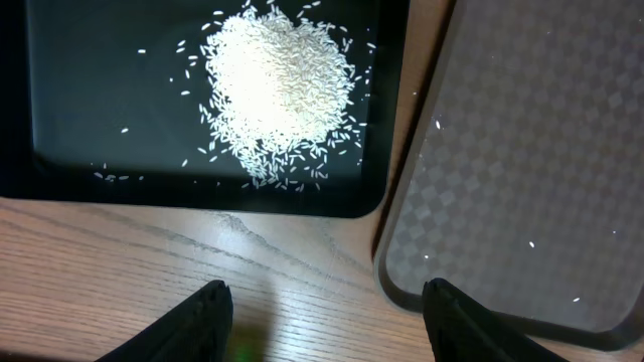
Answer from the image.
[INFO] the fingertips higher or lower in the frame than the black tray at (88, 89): lower
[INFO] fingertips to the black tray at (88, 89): 9.6 inches
